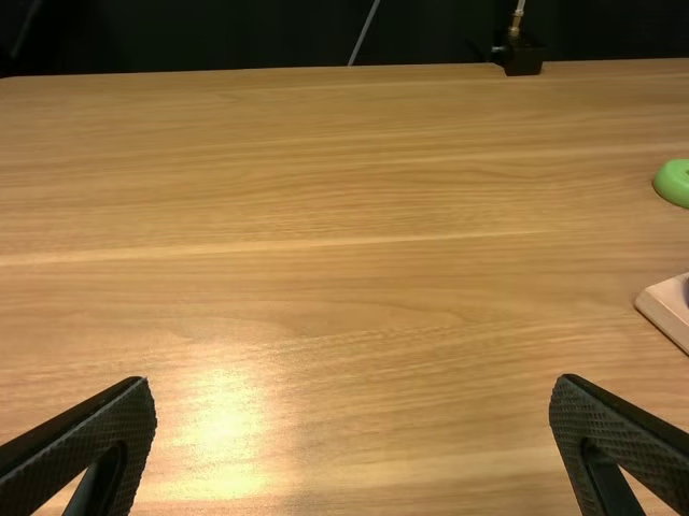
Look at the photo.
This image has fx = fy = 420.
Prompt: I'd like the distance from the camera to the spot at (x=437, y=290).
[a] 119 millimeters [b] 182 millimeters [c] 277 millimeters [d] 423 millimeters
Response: c

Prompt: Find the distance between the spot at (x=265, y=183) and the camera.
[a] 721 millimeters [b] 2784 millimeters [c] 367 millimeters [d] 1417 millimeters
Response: c

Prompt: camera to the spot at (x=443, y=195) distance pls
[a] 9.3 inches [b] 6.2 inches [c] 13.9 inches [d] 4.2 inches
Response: c

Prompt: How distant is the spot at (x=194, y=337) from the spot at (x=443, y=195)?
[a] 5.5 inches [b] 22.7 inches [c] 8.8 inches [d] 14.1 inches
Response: c

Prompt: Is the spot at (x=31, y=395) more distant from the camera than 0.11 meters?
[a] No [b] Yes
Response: b

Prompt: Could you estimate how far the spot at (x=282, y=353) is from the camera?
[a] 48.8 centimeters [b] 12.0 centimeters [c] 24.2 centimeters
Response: c

